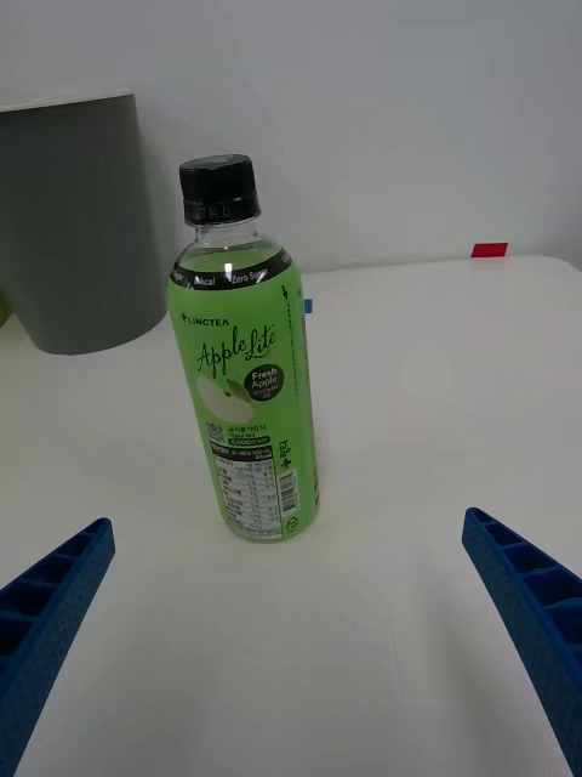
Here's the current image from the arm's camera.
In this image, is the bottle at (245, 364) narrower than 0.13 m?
Yes.

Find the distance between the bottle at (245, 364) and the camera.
Approx. 0.21 m.

